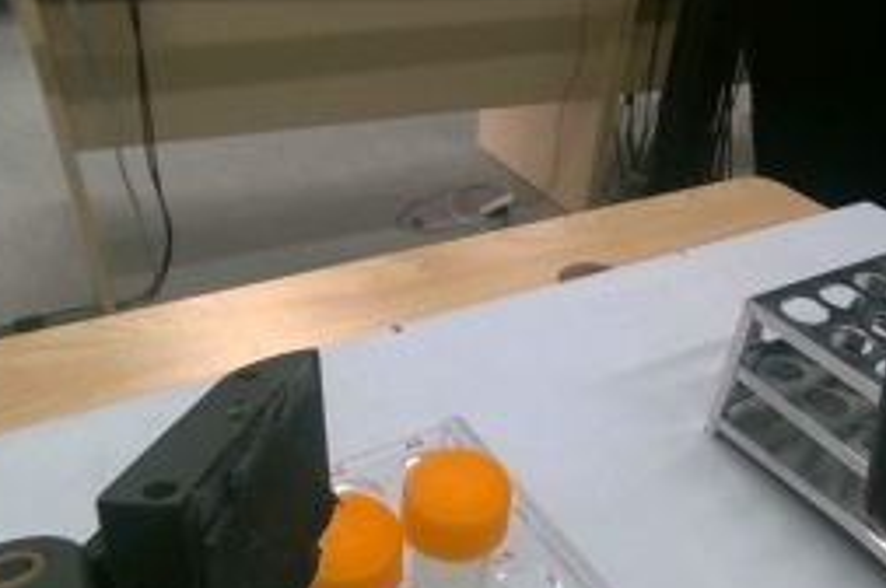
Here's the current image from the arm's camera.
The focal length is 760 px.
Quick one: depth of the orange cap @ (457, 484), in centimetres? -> 14.5cm
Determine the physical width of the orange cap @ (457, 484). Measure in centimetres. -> 2.0cm
